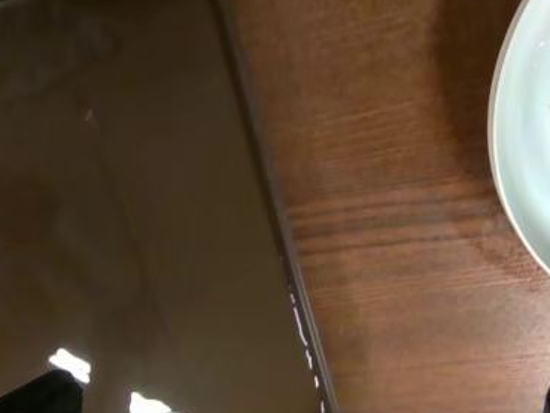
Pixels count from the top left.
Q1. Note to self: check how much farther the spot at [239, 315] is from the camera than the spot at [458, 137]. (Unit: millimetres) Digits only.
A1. 56

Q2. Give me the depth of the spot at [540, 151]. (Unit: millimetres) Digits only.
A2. 202

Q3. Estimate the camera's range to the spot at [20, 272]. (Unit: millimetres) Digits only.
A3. 304

